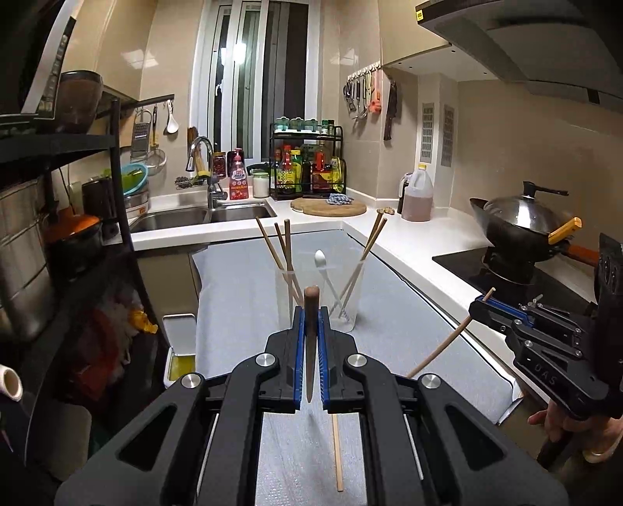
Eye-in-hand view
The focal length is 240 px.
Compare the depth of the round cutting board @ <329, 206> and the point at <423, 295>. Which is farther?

the round cutting board @ <329, 206>

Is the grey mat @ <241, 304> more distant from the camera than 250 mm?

yes

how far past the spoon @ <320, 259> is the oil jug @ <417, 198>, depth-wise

around 565 mm

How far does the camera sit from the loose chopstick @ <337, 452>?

around 219 mm

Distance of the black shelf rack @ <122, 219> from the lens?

around 607 mm

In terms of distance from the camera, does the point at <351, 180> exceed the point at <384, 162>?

yes

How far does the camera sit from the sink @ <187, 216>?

around 1091 mm

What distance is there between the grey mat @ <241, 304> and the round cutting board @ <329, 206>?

around 663 mm

